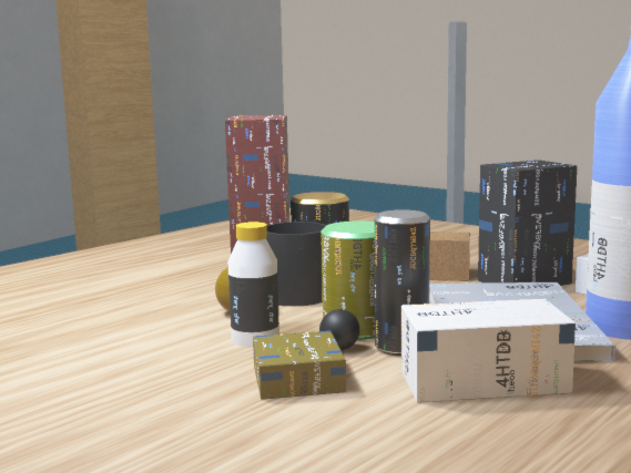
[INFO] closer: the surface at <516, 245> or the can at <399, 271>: The can at <399, 271>
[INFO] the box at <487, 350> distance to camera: 67.6 centimeters
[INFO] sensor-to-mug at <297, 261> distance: 95.1 centimeters
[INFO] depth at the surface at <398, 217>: 76.7 centimeters
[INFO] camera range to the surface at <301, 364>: 69.6 centimeters
